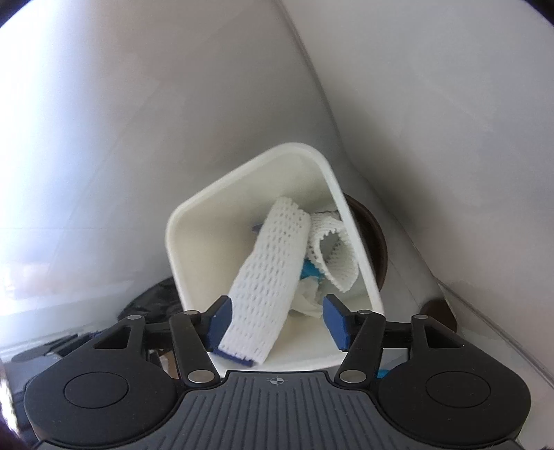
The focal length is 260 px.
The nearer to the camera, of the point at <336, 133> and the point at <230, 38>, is the point at <230, 38>.
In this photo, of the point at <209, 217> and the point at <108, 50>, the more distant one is the point at <209, 217>.
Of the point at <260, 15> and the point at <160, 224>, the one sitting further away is the point at <160, 224>.
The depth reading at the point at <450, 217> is 21 cm.
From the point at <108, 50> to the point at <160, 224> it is 28 cm.
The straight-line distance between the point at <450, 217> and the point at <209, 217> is 27 cm.
